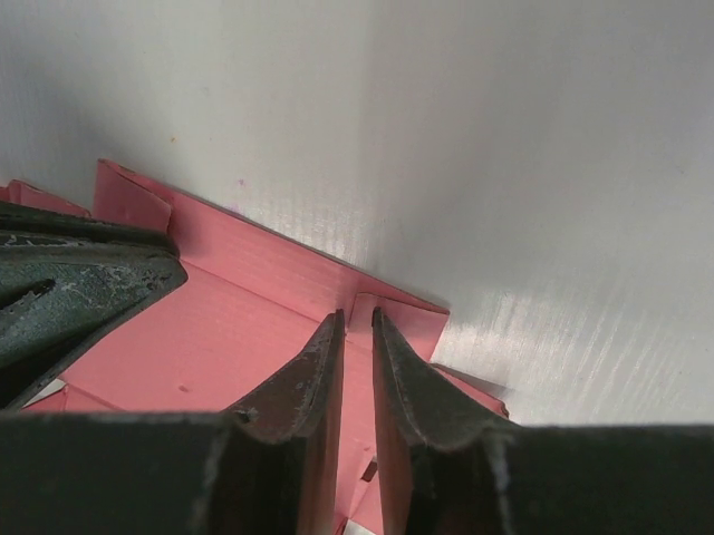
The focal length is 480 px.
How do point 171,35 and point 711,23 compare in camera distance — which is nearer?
point 711,23

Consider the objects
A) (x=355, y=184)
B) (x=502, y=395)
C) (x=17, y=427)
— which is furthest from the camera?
(x=502, y=395)

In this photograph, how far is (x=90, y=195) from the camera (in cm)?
15.6

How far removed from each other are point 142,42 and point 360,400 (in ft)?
0.42

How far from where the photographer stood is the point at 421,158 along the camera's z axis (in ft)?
0.42

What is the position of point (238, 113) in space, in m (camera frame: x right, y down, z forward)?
(-0.033, -0.043, 0.133)

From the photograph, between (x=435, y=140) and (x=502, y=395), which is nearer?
(x=435, y=140)

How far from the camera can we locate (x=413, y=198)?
5.20 inches

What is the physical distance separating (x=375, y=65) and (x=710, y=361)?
0.405 feet

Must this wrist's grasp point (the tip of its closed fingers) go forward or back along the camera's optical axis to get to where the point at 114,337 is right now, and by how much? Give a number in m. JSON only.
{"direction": "forward", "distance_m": 0.026}

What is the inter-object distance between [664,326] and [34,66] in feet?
0.64

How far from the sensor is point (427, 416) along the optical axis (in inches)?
2.92

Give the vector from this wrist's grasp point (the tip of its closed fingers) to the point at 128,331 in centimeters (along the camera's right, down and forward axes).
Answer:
(-8.3, 0.6, 2.4)

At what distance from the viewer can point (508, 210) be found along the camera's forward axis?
0.418 feet

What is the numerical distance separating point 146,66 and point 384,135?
0.225ft

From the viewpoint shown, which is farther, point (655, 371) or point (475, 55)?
point (655, 371)

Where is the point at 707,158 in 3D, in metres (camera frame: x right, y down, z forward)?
(0.083, -0.026, 0.111)

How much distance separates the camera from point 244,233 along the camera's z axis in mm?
148

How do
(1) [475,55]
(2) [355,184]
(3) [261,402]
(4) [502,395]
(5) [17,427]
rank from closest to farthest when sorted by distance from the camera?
(5) [17,427] < (3) [261,402] < (1) [475,55] < (2) [355,184] < (4) [502,395]

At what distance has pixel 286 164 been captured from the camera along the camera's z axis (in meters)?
0.14

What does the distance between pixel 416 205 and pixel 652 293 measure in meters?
0.07

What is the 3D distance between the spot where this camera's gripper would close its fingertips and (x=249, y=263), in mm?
39

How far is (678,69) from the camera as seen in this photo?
0.345 feet

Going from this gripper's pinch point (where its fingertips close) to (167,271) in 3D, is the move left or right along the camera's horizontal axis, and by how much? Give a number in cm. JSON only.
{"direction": "left", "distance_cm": 5.7}

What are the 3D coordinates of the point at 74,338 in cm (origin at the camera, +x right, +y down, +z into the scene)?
(-8.0, 2.0, 13.7)

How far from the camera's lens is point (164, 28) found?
0.13 m

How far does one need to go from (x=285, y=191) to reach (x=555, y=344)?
0.301 feet
